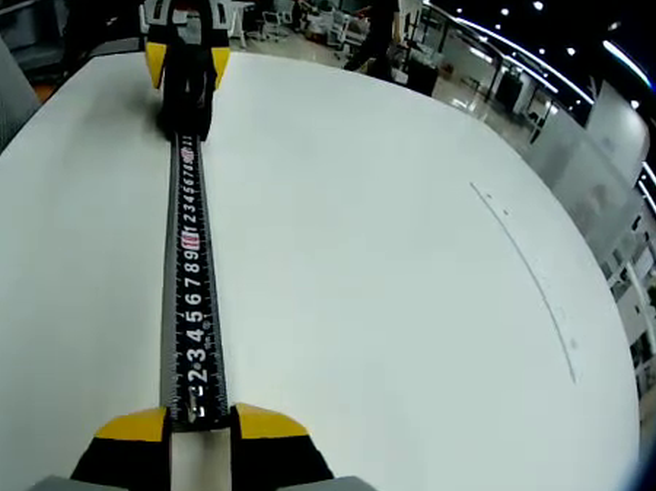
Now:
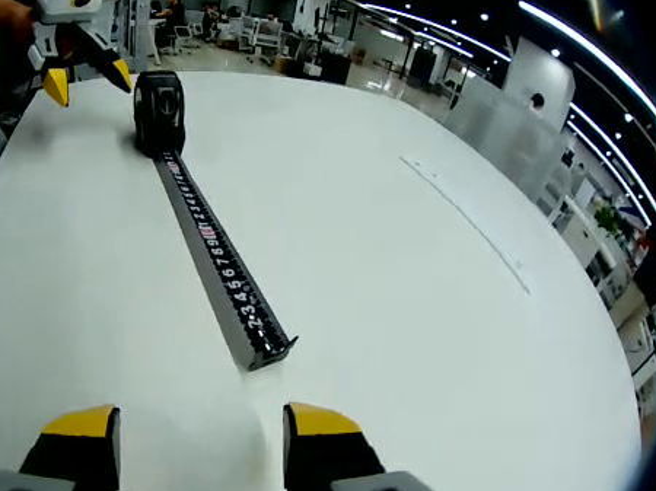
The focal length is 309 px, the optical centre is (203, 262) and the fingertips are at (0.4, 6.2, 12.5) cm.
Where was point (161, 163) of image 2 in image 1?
[175, 148]
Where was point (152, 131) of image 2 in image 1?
[173, 111]
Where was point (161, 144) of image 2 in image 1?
[181, 127]
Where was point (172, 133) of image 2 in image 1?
[196, 115]
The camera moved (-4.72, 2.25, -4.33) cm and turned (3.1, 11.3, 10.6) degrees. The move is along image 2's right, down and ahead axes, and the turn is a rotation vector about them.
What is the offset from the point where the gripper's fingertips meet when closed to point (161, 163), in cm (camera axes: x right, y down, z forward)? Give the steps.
Match in image 1: (175, 148)
Lens distortion: small
Without the rotation = (175, 148) rotated by (-3.1, -11.3, -10.6) degrees = (93, 175)
Disparity in x = 93 − 161 = -68 px
Pixels from centre = 93 − 203 = -110 px
Depth = (focal length × move right − pixels from centre × move ahead) ÷ disparity = (309 × (-4.72) − (-110) × (-4.33)) ÷ (-68) = (-1458.48 − 476.3) ÷ (-68) = -1934.78 ÷ (-68) = 28.5 cm
Right of the camera ≈ -4.1 cm
Down from the camera ≈ -9.5 cm
Offset = (right, down, depth) − fingertips = (-4.1, -9.5, 28.5) − (0.4, 6.2, 12.5) = (-4.5, -15.7, 16.0) cm
Would the fingertips close on that exact spot? no
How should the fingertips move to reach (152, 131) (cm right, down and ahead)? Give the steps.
Match in image 1: (173, 111)
Lens distortion: large, but it mostly cancels out here
Without the rotation = (173, 111) rotated by (-3.1, -11.3, -10.6) degrees = (84, 138)
Disparity in x = 84 − 152 = -68 px
Pixels from centre = 84 − 203 = -119 px
Depth = (focal length × move right − pixels from centre × move ahead) ÷ disparity = (309 × (-4.72) − (-119) × (-4.33)) ÷ (-68) = (-1458.48 − 515.27) ÷ (-68) = -1973.75 ÷ (-68) = 29.0 cm
Right of the camera ≈ -5.2 cm
Down from the camera ≈ -13.3 cm
Offset = (right, down, depth) − fingertips = (-5.2, -13.3, 29.0) − (0.4, 6.2, 12.5) = (-5.6, -19.5, 16.5) cm
Would the fingertips close on that exact spot? no
